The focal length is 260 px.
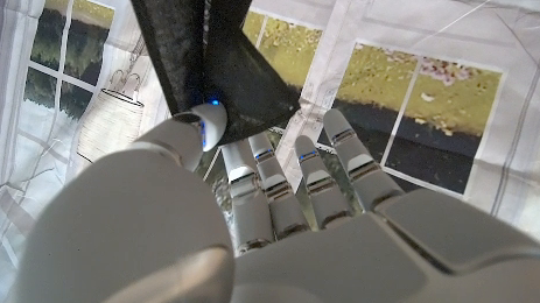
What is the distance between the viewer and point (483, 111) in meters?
0.27

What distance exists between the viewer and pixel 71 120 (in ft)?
1.48

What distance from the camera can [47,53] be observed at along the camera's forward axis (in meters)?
0.47

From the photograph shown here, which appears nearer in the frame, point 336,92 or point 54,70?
point 336,92

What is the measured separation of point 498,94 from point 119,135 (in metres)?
0.48

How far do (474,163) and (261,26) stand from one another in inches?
11.07

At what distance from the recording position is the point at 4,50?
49.7 cm

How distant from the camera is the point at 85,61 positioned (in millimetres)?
451

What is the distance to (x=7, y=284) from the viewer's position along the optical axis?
0.41 m

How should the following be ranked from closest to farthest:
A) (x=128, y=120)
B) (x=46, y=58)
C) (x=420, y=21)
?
(x=420, y=21), (x=128, y=120), (x=46, y=58)

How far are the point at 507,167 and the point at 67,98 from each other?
0.64 metres

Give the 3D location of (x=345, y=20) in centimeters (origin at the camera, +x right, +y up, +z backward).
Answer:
(9.1, 14.5, -32.8)

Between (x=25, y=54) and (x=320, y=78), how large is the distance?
0.55 metres

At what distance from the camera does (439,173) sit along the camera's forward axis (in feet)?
0.86

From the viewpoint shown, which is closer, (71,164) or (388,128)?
(388,128)

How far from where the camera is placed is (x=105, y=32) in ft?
1.44

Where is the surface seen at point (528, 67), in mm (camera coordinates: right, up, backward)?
(253, 75, -269)

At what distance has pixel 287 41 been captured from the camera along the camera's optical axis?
13.54 inches

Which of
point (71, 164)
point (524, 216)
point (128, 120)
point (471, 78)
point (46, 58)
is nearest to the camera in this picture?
point (524, 216)

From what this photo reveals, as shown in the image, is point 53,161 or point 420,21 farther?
point 53,161

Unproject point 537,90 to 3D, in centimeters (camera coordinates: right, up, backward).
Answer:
(25.6, 5.3, -26.2)

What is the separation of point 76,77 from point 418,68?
1.746 ft

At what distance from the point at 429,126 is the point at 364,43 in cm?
11.6
